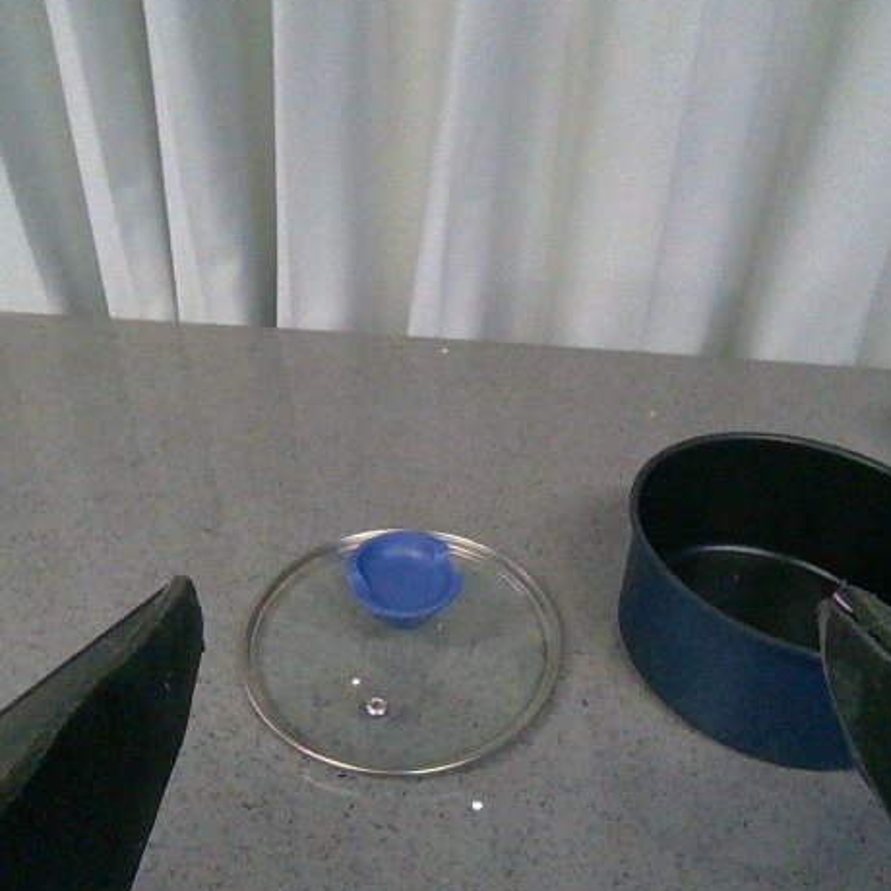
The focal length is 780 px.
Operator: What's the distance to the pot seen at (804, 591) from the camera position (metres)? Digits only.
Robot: 0.450
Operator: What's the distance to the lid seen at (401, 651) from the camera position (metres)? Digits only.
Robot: 0.412
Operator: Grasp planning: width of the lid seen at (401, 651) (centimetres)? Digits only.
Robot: 16.8
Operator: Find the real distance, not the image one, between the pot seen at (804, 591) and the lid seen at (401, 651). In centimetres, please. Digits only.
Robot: 23.9
